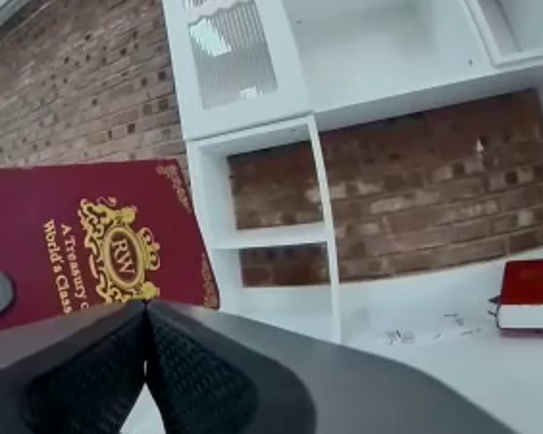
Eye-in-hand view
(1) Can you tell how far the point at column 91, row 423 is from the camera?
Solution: about 72 mm
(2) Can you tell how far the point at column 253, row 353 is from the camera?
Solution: about 80 mm
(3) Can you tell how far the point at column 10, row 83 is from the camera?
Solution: about 1123 mm
